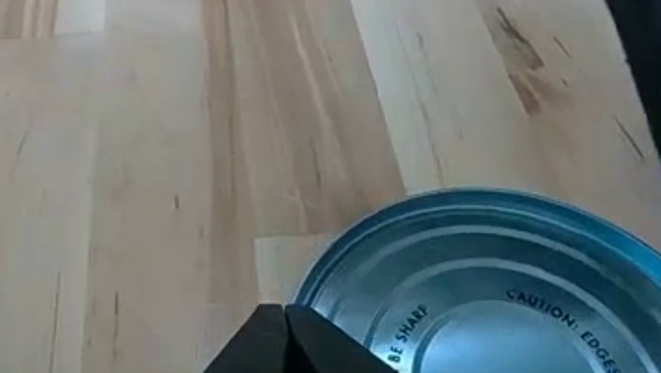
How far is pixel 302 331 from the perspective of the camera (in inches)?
3.66

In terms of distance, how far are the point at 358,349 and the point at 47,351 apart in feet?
0.536

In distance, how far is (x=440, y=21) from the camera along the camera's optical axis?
0.321 m

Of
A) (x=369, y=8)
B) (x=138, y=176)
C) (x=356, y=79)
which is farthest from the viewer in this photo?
(x=369, y=8)

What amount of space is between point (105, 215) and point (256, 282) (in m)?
0.068

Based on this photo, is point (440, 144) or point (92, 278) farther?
point (440, 144)

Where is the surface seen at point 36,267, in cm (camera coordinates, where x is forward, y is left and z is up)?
(22.0, 11.5, -3.1)

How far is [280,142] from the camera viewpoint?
26.7 cm

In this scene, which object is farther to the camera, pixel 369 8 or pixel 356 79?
pixel 369 8

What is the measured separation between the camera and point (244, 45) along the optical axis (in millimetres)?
295

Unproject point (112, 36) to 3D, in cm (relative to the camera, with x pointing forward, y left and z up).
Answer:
(28.9, 10.7, 7.4)

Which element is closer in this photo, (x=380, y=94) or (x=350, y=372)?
(x=350, y=372)

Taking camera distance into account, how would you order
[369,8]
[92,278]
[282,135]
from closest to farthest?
[92,278], [282,135], [369,8]

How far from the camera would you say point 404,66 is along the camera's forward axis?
0.302 metres

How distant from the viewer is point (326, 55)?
11.76 inches

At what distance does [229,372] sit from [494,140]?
0.754 ft

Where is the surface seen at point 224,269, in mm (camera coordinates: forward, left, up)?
(232, 42, -33)

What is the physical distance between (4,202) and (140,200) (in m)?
0.057

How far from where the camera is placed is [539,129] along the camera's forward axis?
0.958 ft

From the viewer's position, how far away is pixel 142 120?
0.264 metres

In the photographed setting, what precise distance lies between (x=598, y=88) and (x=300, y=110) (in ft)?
0.462

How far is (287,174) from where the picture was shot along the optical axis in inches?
10.22

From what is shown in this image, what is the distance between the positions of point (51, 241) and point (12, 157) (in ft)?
0.153
